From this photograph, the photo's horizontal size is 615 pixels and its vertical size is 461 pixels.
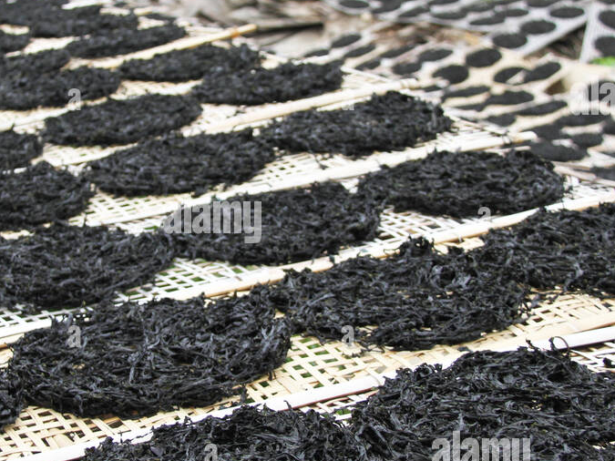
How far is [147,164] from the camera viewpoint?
5.38m

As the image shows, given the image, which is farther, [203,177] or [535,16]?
[535,16]

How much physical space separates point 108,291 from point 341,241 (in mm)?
1077

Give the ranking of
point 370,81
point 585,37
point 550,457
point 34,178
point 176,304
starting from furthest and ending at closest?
point 585,37, point 370,81, point 34,178, point 176,304, point 550,457

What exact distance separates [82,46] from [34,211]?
333 centimetres

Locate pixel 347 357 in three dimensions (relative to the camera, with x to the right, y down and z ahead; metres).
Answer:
(0.14, 0.46, 3.63)

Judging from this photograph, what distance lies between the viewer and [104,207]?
16.5ft

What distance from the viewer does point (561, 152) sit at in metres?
6.08

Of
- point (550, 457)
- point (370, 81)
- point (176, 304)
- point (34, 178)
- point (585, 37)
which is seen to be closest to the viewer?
point (550, 457)

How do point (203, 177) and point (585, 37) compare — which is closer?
point (203, 177)

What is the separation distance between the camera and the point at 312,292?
399cm

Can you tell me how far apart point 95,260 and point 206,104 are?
8.32ft

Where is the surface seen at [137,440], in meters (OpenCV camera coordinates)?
(-0.53, 0.65, 3.06)

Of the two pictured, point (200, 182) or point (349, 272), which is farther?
point (200, 182)

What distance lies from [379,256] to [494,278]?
545mm

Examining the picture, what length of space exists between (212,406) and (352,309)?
31.0 inches

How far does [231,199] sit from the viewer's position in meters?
4.87

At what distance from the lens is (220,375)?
133 inches

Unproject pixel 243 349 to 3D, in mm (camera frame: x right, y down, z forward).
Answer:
(-224, 418, 3503)

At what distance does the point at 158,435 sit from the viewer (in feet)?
9.90

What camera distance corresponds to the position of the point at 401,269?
4.19 metres

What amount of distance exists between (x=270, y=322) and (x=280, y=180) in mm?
1712

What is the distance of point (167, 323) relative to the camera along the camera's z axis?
12.1ft
